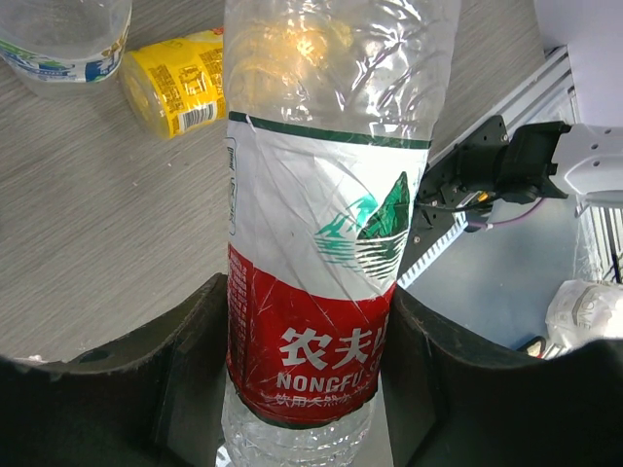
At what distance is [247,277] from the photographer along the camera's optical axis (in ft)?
0.325

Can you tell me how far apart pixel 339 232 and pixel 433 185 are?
45.8cm

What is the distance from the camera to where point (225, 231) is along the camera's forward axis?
1.260 feet

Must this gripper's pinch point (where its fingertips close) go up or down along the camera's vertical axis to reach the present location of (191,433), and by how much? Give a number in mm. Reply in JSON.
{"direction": "down", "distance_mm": 30}

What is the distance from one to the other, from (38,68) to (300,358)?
21.3 centimetres

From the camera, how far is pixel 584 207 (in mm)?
752

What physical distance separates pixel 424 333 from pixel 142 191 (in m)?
0.314

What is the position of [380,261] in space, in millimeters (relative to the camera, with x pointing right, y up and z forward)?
(17, -6, 95)

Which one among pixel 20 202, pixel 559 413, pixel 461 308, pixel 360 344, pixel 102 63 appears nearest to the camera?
pixel 559 413

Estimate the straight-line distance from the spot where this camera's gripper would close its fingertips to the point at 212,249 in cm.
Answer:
25.1

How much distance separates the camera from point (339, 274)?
9.2cm

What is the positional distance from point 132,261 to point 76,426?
0.318m

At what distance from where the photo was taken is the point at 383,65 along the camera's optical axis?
7.9 centimetres

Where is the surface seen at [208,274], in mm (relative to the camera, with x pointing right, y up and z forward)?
(-104, -39, 383)

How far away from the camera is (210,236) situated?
0.378 m

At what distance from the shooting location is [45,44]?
169 millimetres

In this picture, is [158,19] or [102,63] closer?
[102,63]

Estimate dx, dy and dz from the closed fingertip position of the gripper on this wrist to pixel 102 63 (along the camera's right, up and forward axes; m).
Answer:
(-0.113, 0.114, 0.061)

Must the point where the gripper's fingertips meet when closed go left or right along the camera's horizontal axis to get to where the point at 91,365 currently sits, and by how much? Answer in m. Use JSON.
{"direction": "left", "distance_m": 0.034}

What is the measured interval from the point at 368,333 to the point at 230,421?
0.058m

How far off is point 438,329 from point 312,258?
34 millimetres

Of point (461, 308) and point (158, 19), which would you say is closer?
point (158, 19)

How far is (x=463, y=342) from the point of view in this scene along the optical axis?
8.1cm

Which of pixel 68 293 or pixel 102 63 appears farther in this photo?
pixel 68 293

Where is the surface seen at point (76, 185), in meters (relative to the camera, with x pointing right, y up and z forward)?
(-0.195, 0.041, 0.312)

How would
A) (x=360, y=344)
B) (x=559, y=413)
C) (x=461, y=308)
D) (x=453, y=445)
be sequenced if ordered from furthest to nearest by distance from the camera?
(x=461, y=308) → (x=360, y=344) → (x=453, y=445) → (x=559, y=413)

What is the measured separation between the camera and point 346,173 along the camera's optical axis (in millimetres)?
84
